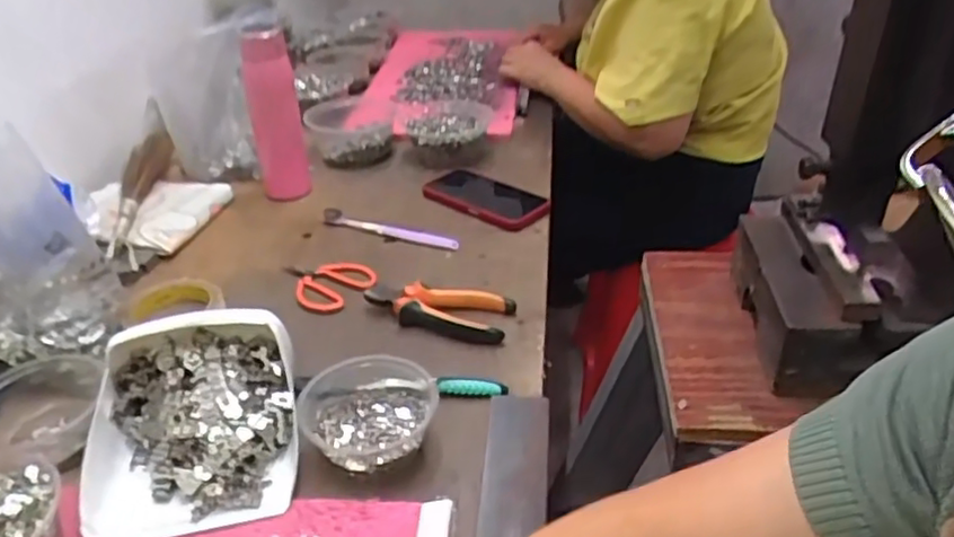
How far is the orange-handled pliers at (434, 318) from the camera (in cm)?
72.9
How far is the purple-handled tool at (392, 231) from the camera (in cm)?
89.0
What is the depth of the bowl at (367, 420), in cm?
59.1
